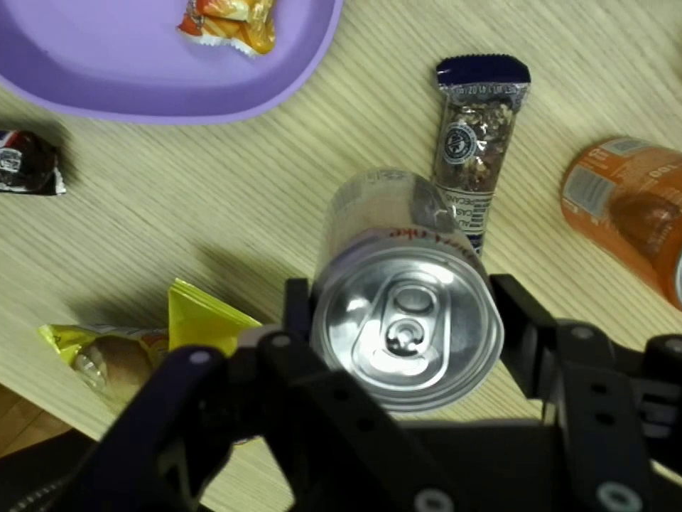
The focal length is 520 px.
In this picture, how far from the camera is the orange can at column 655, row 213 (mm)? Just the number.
217
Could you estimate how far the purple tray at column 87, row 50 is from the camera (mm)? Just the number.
254
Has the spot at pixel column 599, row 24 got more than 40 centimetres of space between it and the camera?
Nope.
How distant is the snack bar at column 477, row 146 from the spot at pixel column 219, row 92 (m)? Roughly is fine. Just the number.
0.13
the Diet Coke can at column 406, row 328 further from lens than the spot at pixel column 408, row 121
Nope.
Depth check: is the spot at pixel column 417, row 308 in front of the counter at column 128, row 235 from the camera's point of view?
Yep.
